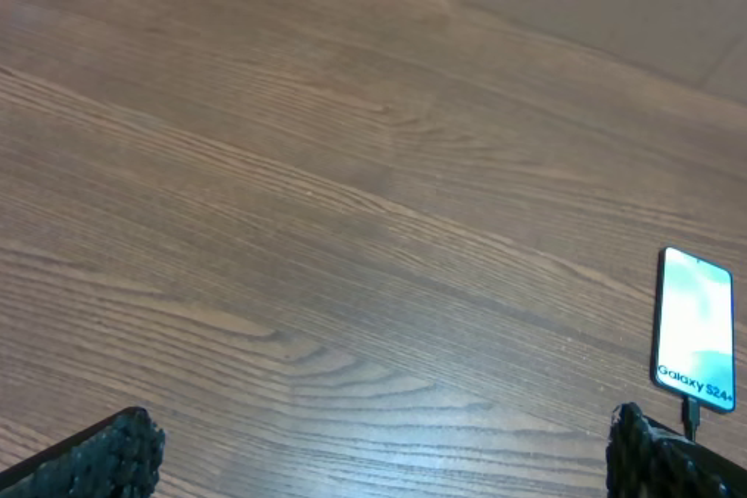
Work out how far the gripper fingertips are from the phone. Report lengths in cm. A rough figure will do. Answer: It's 45 cm.
